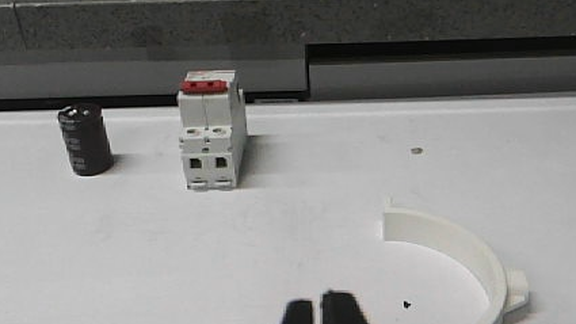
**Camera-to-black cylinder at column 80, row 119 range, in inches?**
18.7 in

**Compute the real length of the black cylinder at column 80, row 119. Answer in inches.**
2.1 in

